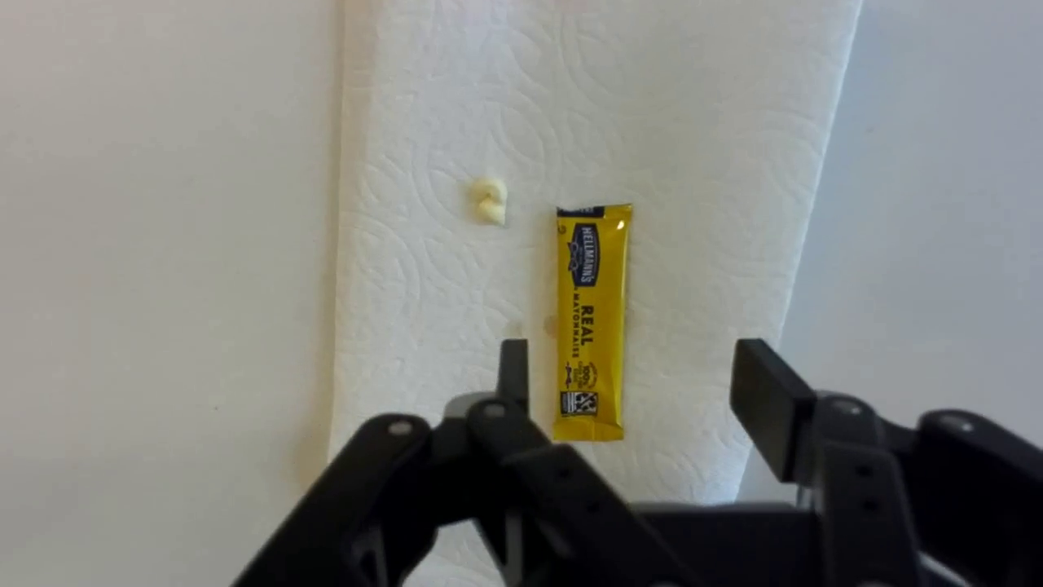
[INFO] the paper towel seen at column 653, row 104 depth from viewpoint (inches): 8.6
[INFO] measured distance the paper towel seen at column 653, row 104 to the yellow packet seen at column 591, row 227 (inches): 2.0
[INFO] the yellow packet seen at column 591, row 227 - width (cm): 2.6
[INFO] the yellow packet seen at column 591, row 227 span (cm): 9.9
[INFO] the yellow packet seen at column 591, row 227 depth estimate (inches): 9.2
